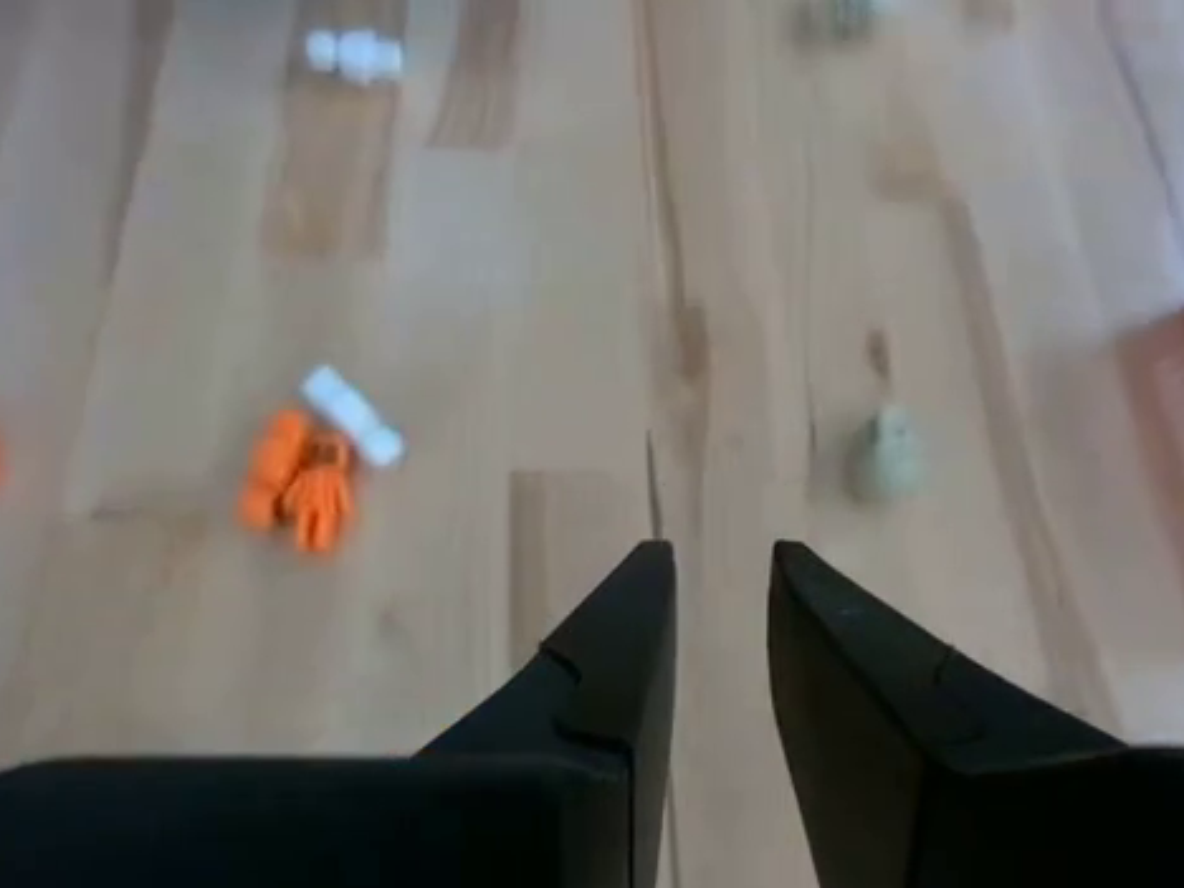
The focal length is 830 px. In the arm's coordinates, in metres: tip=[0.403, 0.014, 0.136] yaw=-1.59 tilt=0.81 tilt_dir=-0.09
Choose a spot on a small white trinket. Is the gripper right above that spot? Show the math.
Small white trinket: at (335, 395)
Spot straight below the gripper: (660, 724)
Error right in the image ~ -0.099 m
Error up in the image ~ 0.090 m
Image right, in the arm's axes = (cos(yaw), sin(yaw)) = (cos(-1.59), sin(-1.59)) = (-0.019, -1.000)
Image up, in the arm's axes = (-sin(yaw), cos(yaw)) = (1.000, -0.019)
Move = error right * image right + error up * image up = -0.099 * (-0.019, -1.000) + 0.090 * (1.000, -0.019) = (0.092, 0.097) m
Target = tip + move = (0.403, 0.014) + (0.092, 0.097) = (0.495, 0.111) m
Length of the move = sqrt(0.092**2 + 0.097**2) = 0.134 m
Lined up (within 0.02 m)? 0.134 >= 0.02, so no
